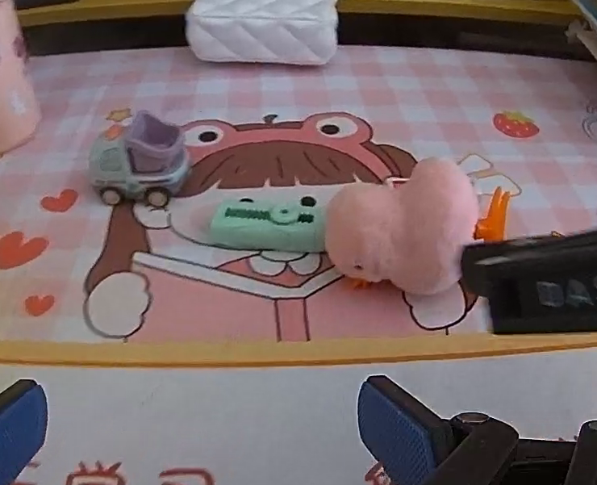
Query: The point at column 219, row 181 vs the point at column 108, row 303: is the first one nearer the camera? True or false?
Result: False.
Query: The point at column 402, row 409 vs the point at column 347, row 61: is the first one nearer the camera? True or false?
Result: True.
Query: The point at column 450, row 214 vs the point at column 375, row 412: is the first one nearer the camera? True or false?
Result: False.
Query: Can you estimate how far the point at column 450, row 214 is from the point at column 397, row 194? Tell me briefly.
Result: ~2.9 centimeters
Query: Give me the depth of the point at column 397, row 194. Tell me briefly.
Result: Close to 28.8 centimeters.
